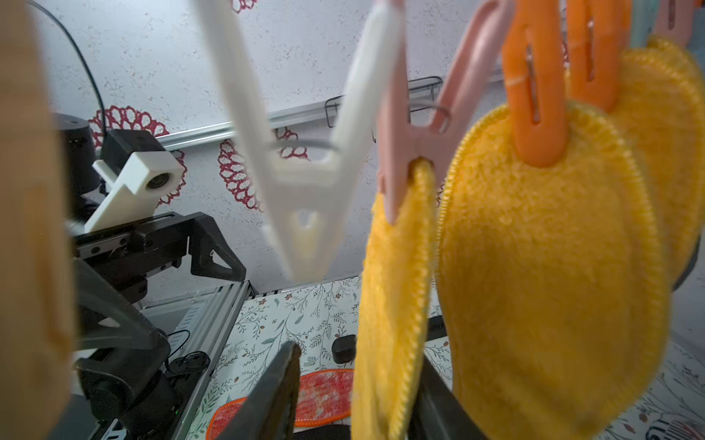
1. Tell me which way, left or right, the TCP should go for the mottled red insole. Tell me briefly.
Left, as far as I can tell.
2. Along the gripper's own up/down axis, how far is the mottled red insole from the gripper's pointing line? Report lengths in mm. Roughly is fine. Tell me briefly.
295 millimetres down in the wrist view.
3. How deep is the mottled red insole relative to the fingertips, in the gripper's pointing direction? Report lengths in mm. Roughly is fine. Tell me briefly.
162 millimetres more.
